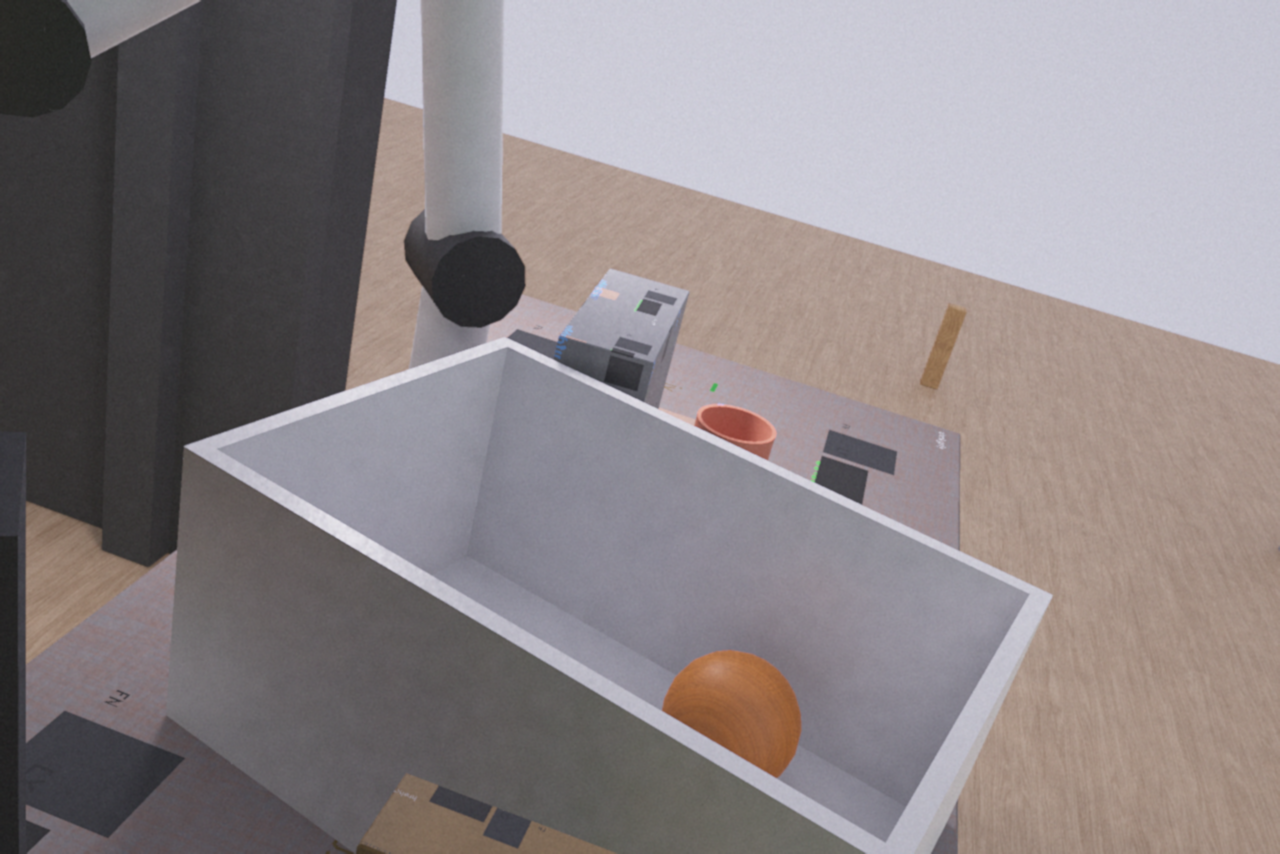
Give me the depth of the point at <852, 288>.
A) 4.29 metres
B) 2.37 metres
A
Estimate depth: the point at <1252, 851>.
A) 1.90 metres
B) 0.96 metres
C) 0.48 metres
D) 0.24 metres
A
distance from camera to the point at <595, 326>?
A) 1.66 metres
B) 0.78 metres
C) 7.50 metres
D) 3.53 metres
B
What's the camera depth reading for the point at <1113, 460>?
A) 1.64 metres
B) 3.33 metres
B
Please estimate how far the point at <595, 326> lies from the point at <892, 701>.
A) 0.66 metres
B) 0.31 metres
B
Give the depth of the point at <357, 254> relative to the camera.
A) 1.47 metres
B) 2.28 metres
B
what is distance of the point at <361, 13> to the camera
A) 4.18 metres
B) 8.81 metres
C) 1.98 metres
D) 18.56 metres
C
